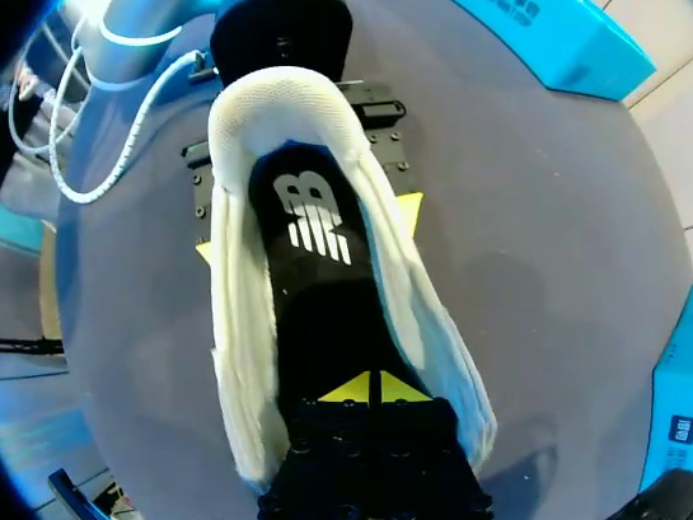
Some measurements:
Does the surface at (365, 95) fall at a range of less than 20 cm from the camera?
Yes
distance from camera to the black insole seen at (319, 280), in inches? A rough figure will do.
Estimated at 5 in.
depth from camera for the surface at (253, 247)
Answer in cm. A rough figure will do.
That's 12 cm.
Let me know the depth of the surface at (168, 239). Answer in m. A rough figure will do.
I'd say 0.17 m.
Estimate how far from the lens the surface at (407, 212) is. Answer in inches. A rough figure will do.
It's about 5 in away.
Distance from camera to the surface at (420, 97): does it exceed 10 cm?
Yes
